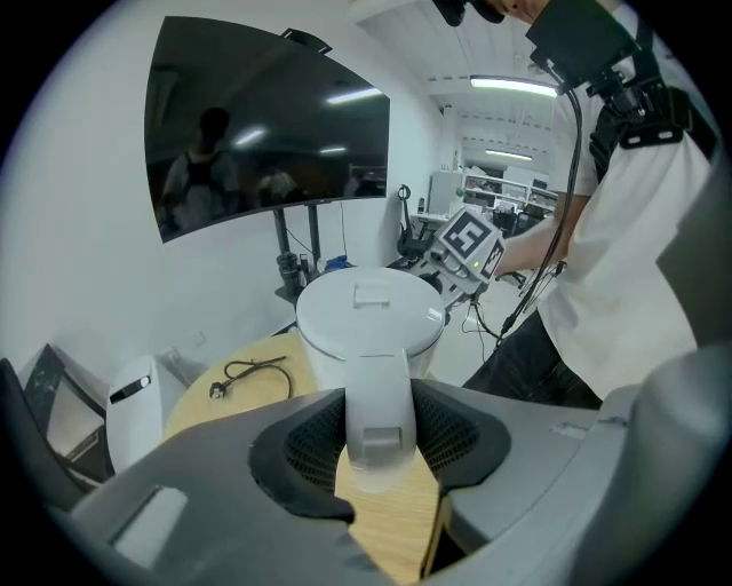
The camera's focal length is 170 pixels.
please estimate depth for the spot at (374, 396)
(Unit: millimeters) about 92 millimeters
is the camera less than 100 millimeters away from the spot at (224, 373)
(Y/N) N
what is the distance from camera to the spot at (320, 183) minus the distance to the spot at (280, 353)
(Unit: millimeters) about 286 millimeters
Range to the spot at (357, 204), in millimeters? about 1425 millimeters
